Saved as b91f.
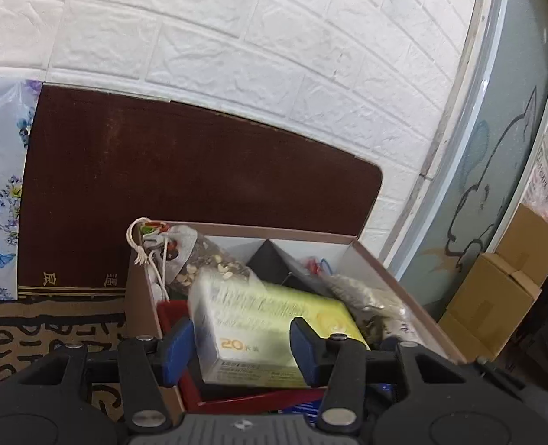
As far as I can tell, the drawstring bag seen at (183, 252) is 25.6 centimeters from the camera.
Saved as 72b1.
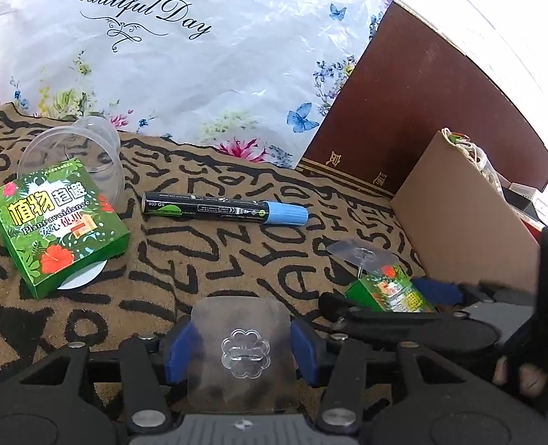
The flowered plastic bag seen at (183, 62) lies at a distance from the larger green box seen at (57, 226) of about 22.1 centimeters.
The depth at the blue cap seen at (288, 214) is 25.7 centimeters.
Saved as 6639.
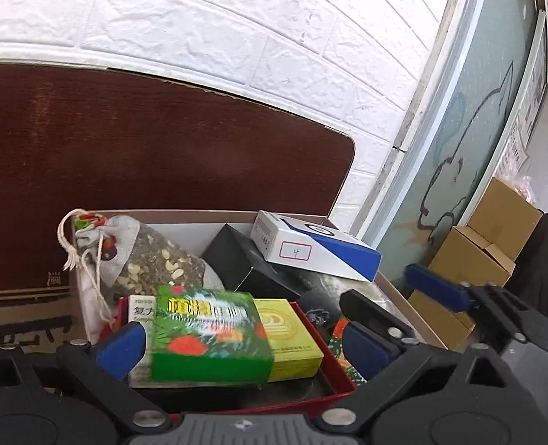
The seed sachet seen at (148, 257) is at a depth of 21.2 centimeters.
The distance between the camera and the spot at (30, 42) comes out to 17.5 centimeters.
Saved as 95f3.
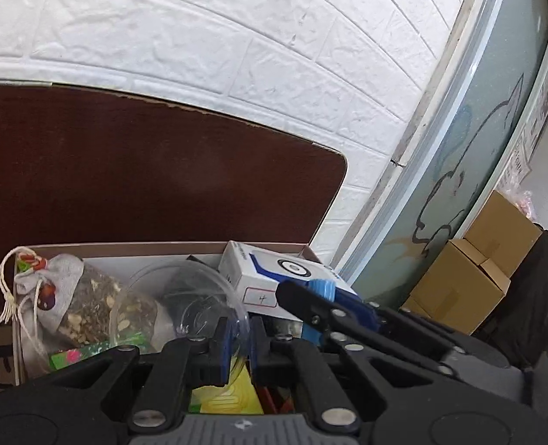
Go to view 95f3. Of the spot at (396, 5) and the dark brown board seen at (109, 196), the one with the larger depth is the spot at (396, 5).
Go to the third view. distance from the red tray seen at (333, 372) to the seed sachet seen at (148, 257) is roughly 14.7 centimeters
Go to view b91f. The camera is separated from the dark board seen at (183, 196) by 33.6 centimeters.
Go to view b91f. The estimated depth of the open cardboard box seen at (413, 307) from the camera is 34.8 centimeters.
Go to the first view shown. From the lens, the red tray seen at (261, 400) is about 15.6 centimeters away.
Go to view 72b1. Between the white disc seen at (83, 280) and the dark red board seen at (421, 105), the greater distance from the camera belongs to the dark red board.
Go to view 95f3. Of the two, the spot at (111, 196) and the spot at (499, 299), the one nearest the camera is the spot at (111, 196).
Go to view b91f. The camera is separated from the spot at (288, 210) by 42.6 centimeters.
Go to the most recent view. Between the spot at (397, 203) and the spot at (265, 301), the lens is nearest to the spot at (265, 301).
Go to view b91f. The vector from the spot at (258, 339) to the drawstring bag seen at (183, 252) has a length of 14.4 centimeters.
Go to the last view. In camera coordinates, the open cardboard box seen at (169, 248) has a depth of 26.6 centimeters.
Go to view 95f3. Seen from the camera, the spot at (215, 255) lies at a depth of 29.7 centimeters.
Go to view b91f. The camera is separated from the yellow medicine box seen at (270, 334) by 13.6 centimeters.
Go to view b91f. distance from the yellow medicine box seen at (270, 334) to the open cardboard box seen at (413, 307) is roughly 27.6 centimeters
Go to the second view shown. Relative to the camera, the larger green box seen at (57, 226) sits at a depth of 13.0 centimeters.
